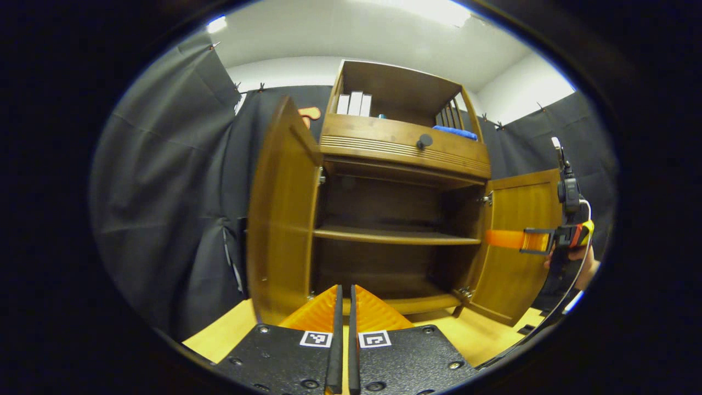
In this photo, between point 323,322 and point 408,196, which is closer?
point 323,322

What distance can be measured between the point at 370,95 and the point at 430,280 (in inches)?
38.45

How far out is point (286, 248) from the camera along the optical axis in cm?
25.2

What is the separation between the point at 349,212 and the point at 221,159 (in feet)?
2.533

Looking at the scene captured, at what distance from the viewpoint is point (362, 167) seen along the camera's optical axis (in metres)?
0.498

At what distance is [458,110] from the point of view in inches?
24.05

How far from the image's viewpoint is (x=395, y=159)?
1.445ft

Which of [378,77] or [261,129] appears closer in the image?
[378,77]

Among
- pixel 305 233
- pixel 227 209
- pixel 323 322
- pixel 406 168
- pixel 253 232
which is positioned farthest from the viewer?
pixel 227 209

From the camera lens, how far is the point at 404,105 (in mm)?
827

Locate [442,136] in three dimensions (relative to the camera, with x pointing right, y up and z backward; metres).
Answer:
(0.290, 0.225, -0.456)

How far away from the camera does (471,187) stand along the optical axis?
532 millimetres

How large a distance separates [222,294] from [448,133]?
1.354 m

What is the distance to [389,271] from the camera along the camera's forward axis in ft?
2.608

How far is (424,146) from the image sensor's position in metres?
0.432

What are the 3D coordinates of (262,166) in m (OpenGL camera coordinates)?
(-0.085, 0.038, -0.155)

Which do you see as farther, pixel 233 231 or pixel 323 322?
pixel 233 231

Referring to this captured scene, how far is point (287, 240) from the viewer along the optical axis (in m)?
0.254

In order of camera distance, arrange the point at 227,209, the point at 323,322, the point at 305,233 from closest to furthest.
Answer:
the point at 323,322 < the point at 305,233 < the point at 227,209

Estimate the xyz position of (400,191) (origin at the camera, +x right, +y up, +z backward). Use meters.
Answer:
(0.237, 0.049, -0.786)

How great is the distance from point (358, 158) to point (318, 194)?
0.151 m

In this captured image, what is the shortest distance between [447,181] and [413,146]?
0.692 ft

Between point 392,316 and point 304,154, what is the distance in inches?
11.88
